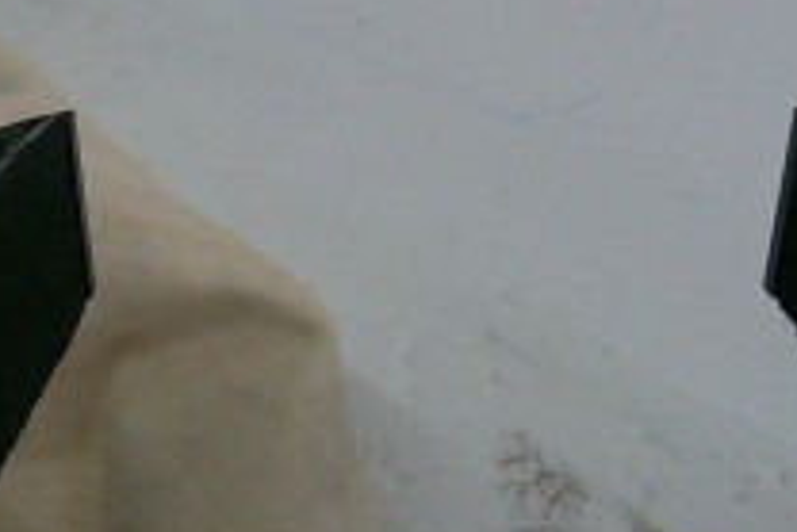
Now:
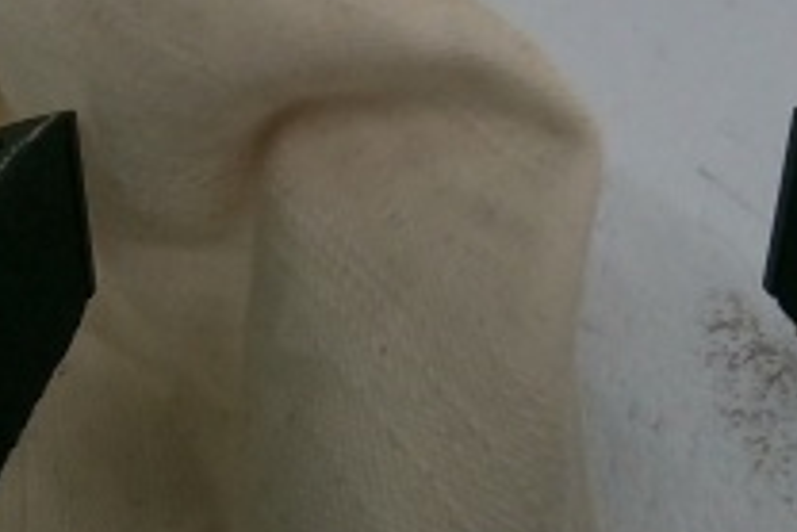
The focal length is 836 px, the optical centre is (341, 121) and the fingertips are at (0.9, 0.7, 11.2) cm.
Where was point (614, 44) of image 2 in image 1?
[414, 237]
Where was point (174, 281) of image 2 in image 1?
[50, 487]
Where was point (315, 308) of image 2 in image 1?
[136, 485]
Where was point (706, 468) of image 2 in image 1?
out of view
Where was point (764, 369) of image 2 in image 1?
[548, 491]
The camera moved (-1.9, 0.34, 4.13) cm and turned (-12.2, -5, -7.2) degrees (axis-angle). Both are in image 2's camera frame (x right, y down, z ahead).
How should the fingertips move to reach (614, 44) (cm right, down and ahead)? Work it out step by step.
In image 1: (414, 237)
Lens distortion: small
With the camera's turn undone = (414, 237) rotated by (12.2, 5, 7.2) degrees = (483, 72)
Shift in x = 483 - 614 = -131 px
Pixels from centre = 483 - 341 = 142 px
Depth = (focal length * move right - pixels from centre * move ahead) / shift = (836 * (-1.9) - 142 * 4.13) / (-131) = (-1588.4 - 586.46) / (-131) = -2174.86 / (-131) = 16.6 cm
Right of the camera = (x - centre x) * depth / focal length = (614 - 341) * 16.6 / 836 = 5.4 cm
Down from the camera = (y - centre y) * depth / focal length = (44 - 121) * 16.6 / 836 = -1.5 cm
Offset = (right, down, depth) - fingertips = (5.4, -1.5, 16.6) - (0.9, 0.7, 11.2) = (4.5, -2.2, 5.4) cm
If I closed now, would that point be between the fingertips? no
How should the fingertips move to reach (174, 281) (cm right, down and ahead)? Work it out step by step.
In image 1: (50, 487)
Lens distortion: small
With the camera's turn undone = (50, 487) rotated by (12.2, 5, 7.2) degrees = (116, 253)
Shift in x = 116 - 174 = -58 px
Pixels from centre = 116 - 341 = -225 px
Depth = (focal length * move right - pixels from centre * move ahead) / shift = (836 * (-1.9) - (-225) * 4.13) / (-58) = (-1588.4 - (-929.25)) / (-58) = -659.15 / (-58) = 11.4 cm
Right of the camera = (x - centre x) * depth / focal length = (174 - 341) * 11.4 / 836 = -2.3 cm
Down from the camera = (y - centre y) * depth / focal length = (281 - 121) * 11.4 / 836 = 2.2 cm
Offset = (right, down, depth) - fingertips = (-2.3, 2.2, 11.4) - (0.9, 0.7, 11.2) = (-3.2, 1.5, 0.2) cm
If I closed now, would that point be between the fingertips? maybe
